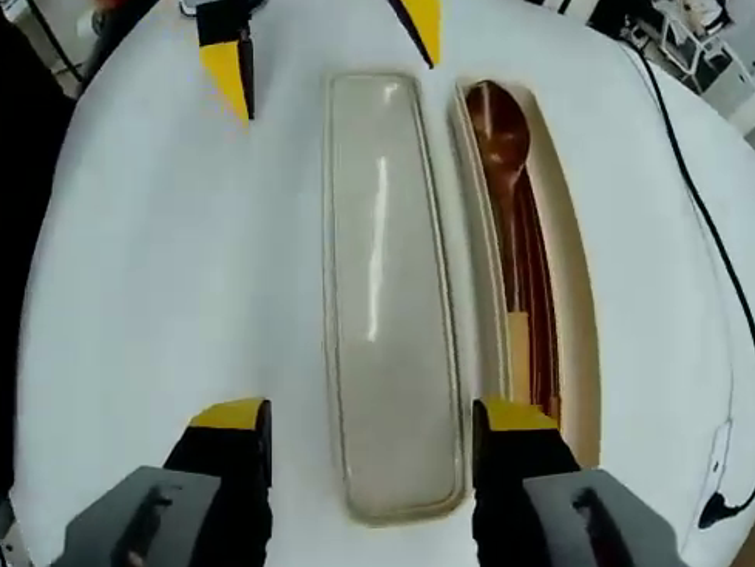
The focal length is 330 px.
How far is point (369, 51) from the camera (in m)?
0.194
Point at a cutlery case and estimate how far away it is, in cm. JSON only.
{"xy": [581, 345], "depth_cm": 12.3}
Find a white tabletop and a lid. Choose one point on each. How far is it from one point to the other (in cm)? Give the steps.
White tabletop: pixel (161, 283), depth ≈ 13.8 cm
Lid: pixel (386, 298), depth ≈ 14.0 cm
Offset in the image plane ≈ 10.9 cm
Depth offset = 14.0 - 13.8 = 0.2 cm
Distance = √(offset in the image plane² + depth offset²) = √(10.9² + 0.2²) = 10.9 cm
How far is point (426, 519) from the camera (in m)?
0.107
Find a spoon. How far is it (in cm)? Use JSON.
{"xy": [510, 207], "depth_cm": 14.7}
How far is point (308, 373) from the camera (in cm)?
12.9
